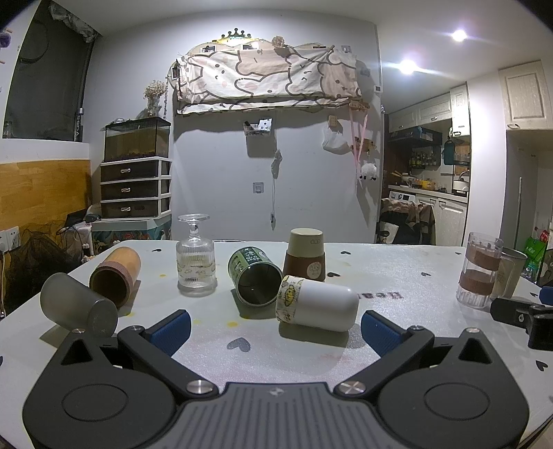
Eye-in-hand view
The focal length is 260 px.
Is there a beige-and-brown cup in this image? Yep
From this vantage point, how far off is point (328, 177)? Answer in a sentence. From the viewpoint of this photo, point (328, 177) is 127.2 cm away.
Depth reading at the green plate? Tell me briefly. I can't see the green plate here.
Point (208, 189) is how far from the camera? Answer in a sentence. The estimated depth of point (208, 189) from the camera is 126.8 cm.
Give the pixel coordinates of a green cup. (254, 276)
Which one's further back, the white table at pixel (262, 352) or point (406, 149)? Answer in a sentence. Checking the white table at pixel (262, 352) against point (406, 149), the farther from the camera turns out to be point (406, 149).
Check whether the distance from the camera to the white cup at pixel (317, 304) exceeds 80 cm. Nope
